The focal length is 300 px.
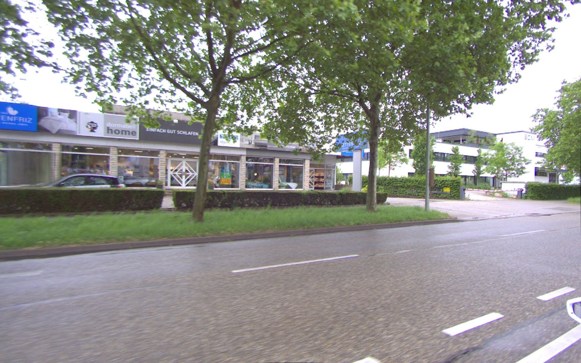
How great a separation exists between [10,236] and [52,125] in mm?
14485

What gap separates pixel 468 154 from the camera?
2227 inches

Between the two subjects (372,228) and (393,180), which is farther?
(393,180)

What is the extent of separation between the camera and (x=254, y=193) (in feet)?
50.7

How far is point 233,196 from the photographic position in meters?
15.0

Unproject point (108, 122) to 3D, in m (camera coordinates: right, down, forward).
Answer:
(-11.89, -3.77, 19.27)

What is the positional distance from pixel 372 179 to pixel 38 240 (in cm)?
1202

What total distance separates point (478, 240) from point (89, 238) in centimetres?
1019

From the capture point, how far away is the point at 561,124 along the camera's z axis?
95.0 ft

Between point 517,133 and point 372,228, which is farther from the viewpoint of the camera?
point 517,133

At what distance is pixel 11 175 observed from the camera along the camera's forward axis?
19549 mm

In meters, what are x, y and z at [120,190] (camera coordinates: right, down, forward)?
(-7.25, 0.28, 12.56)

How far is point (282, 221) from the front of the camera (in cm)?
1008

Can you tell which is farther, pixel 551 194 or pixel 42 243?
pixel 551 194

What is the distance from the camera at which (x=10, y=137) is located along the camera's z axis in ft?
56.3

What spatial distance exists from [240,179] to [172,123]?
6445 millimetres

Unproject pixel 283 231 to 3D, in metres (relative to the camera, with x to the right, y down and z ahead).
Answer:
(-0.30, 1.46, 9.54)

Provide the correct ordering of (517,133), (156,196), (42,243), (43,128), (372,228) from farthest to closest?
(517,133) > (43,128) > (156,196) > (372,228) > (42,243)

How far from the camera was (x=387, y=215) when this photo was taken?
40.5 ft

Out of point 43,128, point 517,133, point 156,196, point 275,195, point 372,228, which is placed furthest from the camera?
point 517,133

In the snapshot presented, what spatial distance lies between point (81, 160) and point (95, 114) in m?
2.98

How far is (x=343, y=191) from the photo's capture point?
1816 cm

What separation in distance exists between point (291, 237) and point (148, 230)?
4.17m
